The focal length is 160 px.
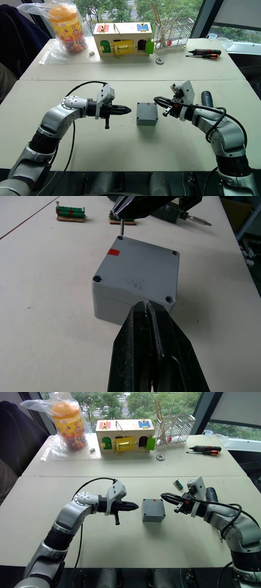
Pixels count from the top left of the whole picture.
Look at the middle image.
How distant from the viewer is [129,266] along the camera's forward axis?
14.9 centimetres

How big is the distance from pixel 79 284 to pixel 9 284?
7.8 centimetres

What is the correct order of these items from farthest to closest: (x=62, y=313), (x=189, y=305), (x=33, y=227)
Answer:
1. (x=33, y=227)
2. (x=189, y=305)
3. (x=62, y=313)

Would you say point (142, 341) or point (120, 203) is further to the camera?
point (120, 203)

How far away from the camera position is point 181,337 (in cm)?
6.8

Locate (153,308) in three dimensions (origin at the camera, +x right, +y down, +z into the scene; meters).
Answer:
(0.012, 0.007, 0.081)

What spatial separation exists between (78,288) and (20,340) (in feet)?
0.256

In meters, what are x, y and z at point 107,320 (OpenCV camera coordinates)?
(-0.024, 0.028, 0.170)

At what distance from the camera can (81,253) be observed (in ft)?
0.769

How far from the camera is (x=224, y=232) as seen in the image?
34.6cm

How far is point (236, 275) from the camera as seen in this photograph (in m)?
0.253

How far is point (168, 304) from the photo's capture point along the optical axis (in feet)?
0.412

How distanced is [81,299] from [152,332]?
0.436ft

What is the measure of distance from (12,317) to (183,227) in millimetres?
326

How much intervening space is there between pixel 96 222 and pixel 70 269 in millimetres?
129

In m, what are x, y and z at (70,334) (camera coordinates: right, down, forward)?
(-0.059, 0.040, 0.158)

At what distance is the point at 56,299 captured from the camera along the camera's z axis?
0.592 feet

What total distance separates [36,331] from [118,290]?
3.64 inches

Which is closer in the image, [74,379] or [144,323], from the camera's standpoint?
[144,323]

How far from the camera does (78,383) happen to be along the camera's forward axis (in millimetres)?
132

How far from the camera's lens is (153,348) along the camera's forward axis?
0.064 meters

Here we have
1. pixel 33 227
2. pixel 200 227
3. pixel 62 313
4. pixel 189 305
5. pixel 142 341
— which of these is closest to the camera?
pixel 142 341
